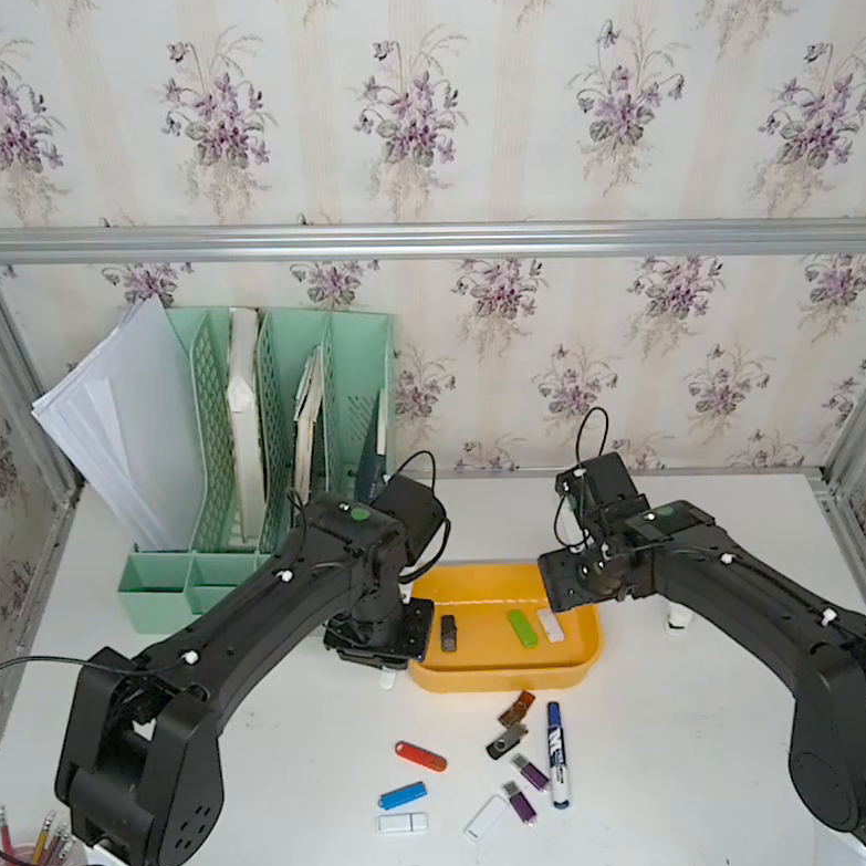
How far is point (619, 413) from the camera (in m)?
1.205
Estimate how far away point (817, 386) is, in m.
1.171
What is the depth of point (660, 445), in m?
1.251
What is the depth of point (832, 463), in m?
1.259
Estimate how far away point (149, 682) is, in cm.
51.2
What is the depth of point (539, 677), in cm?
101.4
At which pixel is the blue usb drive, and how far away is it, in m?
(414, 793), 0.912 m
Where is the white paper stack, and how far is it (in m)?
(131, 410), 0.960 m
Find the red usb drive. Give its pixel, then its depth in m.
(416, 753), 0.945 m
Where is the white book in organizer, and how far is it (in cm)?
(243, 397), 94.5 cm
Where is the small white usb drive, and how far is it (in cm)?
(387, 823), 88.2 cm
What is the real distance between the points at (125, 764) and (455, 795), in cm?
47.3
